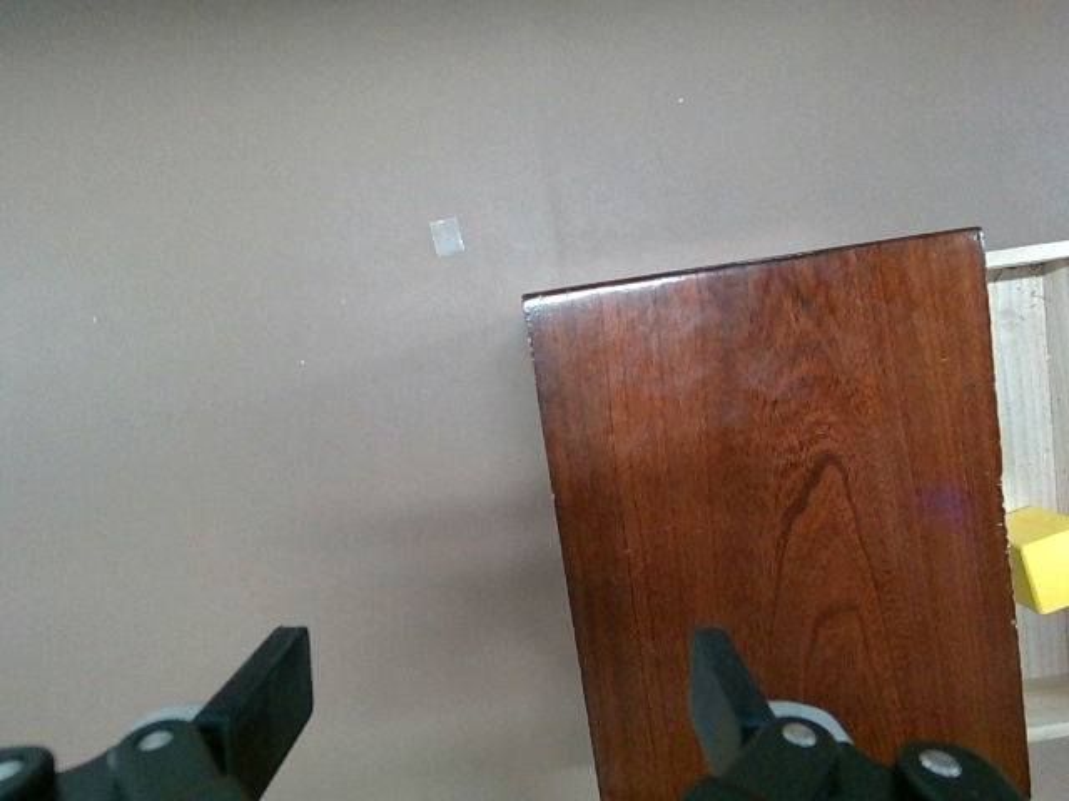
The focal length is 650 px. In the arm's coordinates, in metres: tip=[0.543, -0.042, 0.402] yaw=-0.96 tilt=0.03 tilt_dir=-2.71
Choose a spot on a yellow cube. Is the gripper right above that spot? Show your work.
Yellow cube: at (1038, 529)
Going straight down, the gripper lands at: (530, 424)
Error right in the image ≈ 0.344 m
Error up in the image ≈ -0.060 m
Image right, in the arm's axes = (cos(yaw), sin(yaw)) = (cos(-0.96), sin(-0.96)) = (0.574, -0.819)
Image up, in the arm's axes = (-sin(yaw), cos(yaw)) = (0.819, 0.574)
Move = error right · image right + error up · image up = 0.344 · (0.574, -0.819) + (-0.060) · (0.819, 0.574) = (0.148, -0.316) m
Goal = tip + move = (0.543, -0.042) + (0.148, -0.316) = (0.691, -0.358) m
Length of the move = √(0.148² + (-0.316)²) = 0.349 m
Lined up (within 0.02 m)? 0.349 ≥ 0.02, so no
